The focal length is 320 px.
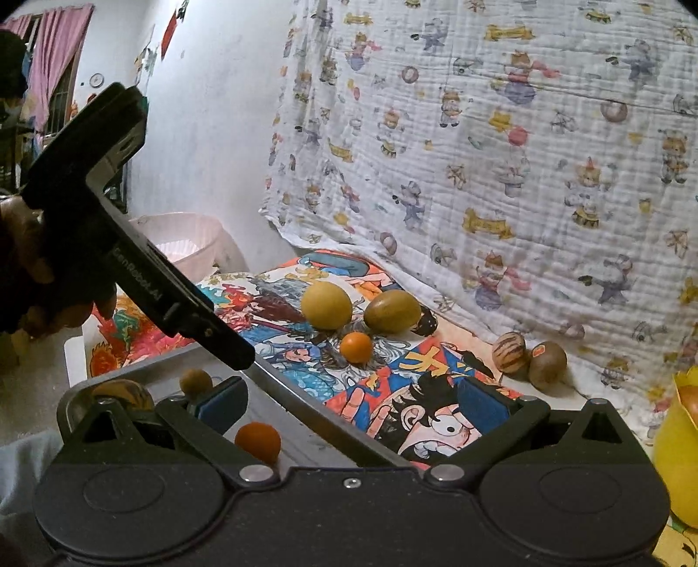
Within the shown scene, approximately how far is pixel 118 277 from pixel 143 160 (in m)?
2.62

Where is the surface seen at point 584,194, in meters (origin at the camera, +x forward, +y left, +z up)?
(0.301, -0.276, 0.127)

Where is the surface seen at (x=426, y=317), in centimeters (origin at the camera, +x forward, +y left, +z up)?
(46.0, -10.5, -2.4)

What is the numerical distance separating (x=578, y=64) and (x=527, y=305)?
1.096ft

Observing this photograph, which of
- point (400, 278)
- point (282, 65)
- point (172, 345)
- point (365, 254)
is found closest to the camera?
point (172, 345)

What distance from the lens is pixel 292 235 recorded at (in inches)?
27.47

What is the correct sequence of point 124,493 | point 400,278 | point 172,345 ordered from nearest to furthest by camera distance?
point 124,493, point 172,345, point 400,278

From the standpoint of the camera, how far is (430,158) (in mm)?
436

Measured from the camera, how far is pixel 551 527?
3.5 cm

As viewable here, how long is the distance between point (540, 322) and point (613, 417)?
0.36 meters

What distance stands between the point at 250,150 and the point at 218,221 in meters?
0.28

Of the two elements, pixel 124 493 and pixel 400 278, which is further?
pixel 400 278

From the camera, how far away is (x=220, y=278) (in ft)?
1.40

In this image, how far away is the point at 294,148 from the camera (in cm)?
64.3

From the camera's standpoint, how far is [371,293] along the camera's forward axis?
491mm

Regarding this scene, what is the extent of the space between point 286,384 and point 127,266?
0.629 ft

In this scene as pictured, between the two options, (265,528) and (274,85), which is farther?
(274,85)

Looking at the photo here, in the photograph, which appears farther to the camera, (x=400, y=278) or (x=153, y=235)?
(x=153, y=235)

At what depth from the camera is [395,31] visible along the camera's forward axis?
415 mm

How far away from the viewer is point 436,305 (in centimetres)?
46.7

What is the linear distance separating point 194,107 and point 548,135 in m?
1.36

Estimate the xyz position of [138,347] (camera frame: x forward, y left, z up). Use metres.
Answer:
(0.294, 0.232, -0.051)

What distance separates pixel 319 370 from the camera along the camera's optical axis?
0.33m
